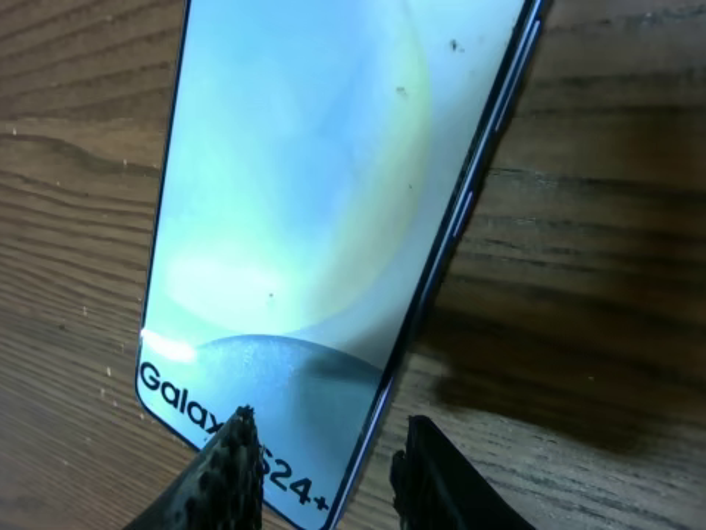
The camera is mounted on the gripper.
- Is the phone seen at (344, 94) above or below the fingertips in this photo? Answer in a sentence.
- In the photo, the phone seen at (344, 94) is above the fingertips.
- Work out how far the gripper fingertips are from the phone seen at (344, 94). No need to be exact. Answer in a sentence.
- The distance from the fingertips to the phone seen at (344, 94) is 68 millimetres.
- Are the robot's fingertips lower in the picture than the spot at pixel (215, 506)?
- No.
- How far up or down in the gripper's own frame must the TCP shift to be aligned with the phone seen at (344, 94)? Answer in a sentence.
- The up/down move of the end effector in its own frame that lines it up with the phone seen at (344, 94) is 62 millimetres up.
